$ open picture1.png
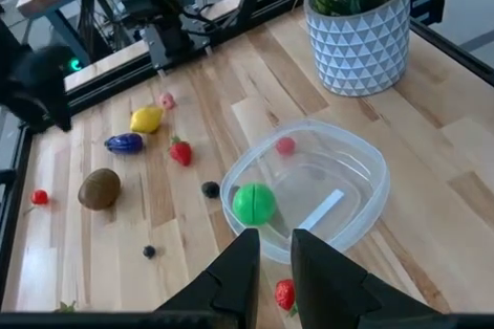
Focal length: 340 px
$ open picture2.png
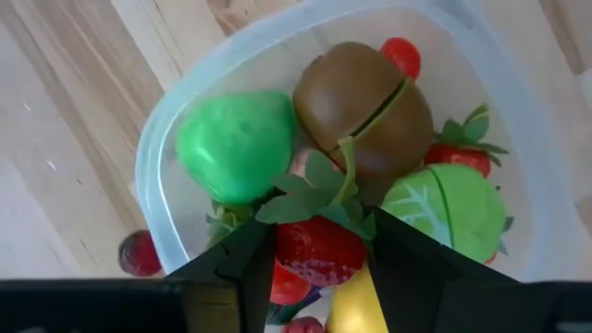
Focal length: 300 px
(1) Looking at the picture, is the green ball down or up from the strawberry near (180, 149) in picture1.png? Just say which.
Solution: down
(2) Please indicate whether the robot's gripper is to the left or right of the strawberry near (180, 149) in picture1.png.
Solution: right
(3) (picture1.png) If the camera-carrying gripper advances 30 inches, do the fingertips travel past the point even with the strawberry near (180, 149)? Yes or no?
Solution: yes
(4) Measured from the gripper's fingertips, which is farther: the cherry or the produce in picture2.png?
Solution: the cherry
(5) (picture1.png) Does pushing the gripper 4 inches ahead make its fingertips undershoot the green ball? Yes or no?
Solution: yes
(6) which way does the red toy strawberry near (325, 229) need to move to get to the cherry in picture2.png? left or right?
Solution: left
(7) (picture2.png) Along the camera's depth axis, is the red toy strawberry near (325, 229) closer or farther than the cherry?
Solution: closer
